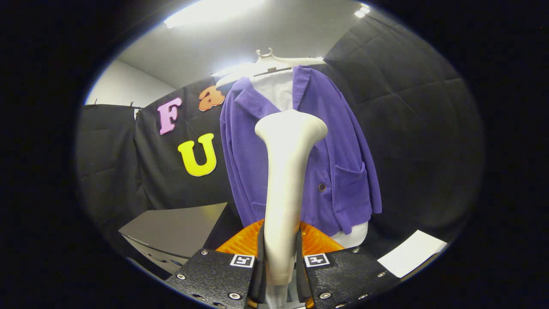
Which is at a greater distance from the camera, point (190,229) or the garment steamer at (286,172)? point (190,229)
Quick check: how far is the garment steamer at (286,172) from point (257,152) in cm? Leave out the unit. 23.2
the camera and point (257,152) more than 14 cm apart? yes
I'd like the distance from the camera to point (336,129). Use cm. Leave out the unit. 35.3
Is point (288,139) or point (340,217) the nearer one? point (288,139)
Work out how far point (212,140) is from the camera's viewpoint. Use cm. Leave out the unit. 90.8
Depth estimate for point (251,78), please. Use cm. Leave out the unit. 35.9
